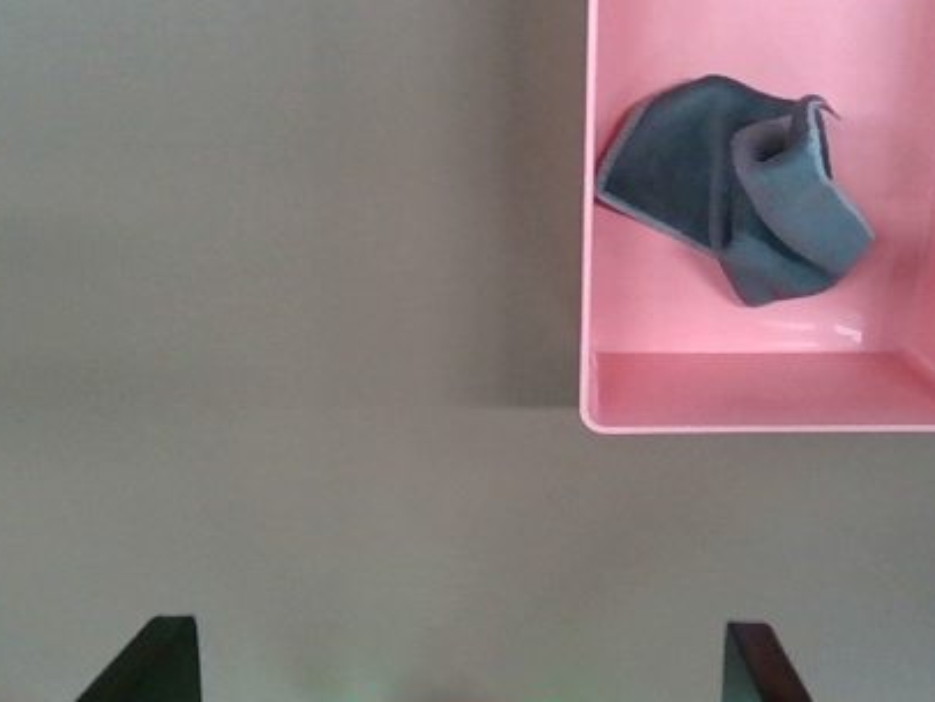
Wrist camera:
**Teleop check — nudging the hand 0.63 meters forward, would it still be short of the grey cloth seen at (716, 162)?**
no

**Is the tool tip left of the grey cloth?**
yes

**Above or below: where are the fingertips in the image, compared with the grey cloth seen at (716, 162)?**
below

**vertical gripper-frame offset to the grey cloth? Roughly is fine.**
0.11 meters up

